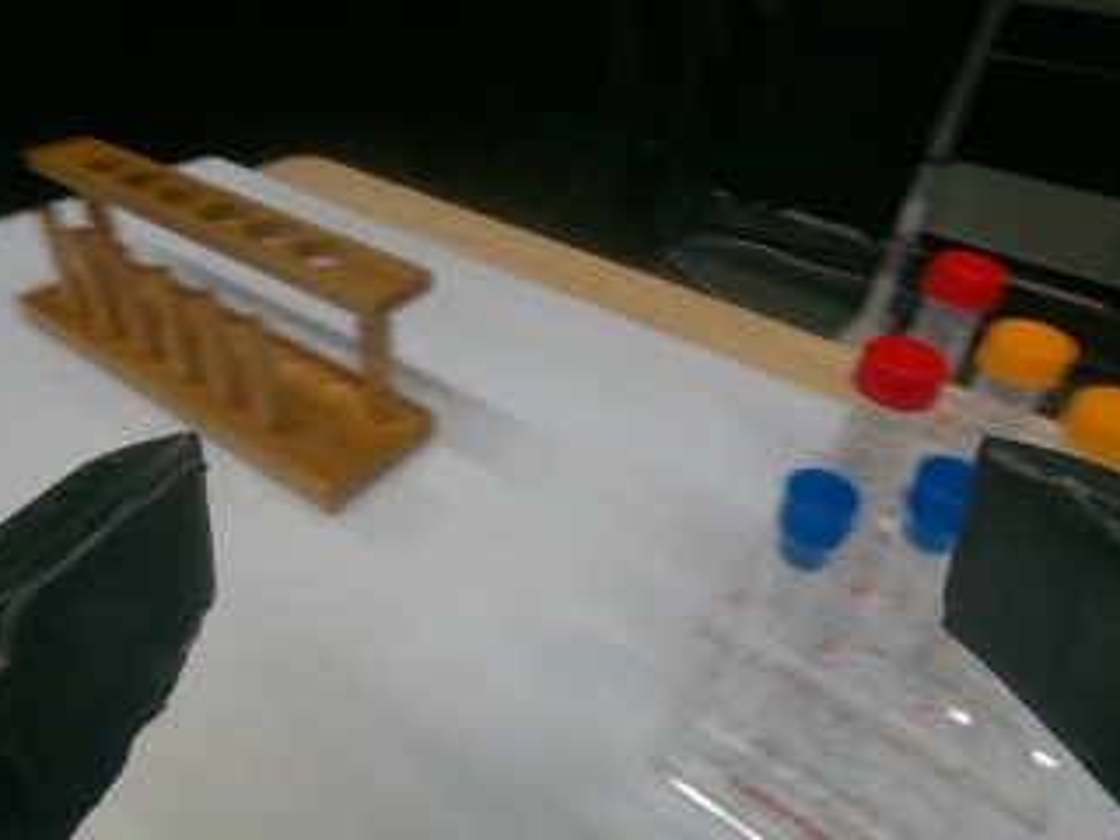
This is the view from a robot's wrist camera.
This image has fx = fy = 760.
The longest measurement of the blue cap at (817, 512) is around 2 cm.
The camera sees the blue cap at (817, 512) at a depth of 17 cm.
